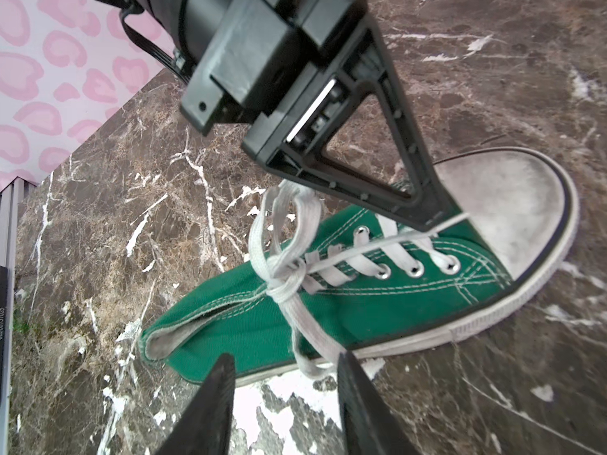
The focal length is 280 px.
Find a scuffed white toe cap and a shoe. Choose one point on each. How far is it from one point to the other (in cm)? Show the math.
Scuffed white toe cap: at (514, 191), depth ≈ 14.4 cm
Shoe: at (372, 287), depth ≈ 15.9 cm
Difference in the image plane ≈ 8.6 cm
Depth difference = 15.9 − 14.4 = 1.5 cm
Straight-line distance = √(difference in the image plane² + depth difference²) = √(8.6² + 1.5²) = 8.7 cm
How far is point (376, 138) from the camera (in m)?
0.244
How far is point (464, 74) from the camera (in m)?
0.238
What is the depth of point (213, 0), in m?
0.108
